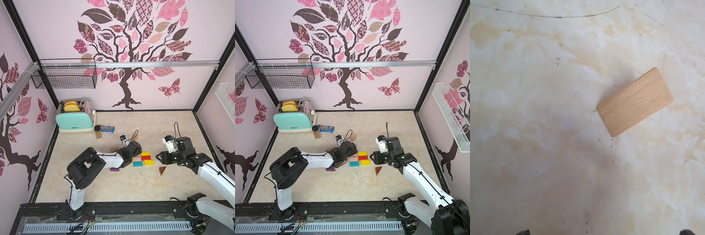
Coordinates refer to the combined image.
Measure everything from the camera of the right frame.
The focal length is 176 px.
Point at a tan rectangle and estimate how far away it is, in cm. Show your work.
Pixel: (634, 101)
Edges: (603, 121), (665, 83)
Size in pixels = sqrt((665 - 603)^2 + (121 - 83)^2) = 73 px
True size ≈ 5.7 cm
Distance = focal length * true size / size in pixels = 176 * 5.7 / 73 = 13.7 cm
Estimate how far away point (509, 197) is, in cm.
10.4
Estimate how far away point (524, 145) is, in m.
0.115
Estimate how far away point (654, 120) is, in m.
0.181
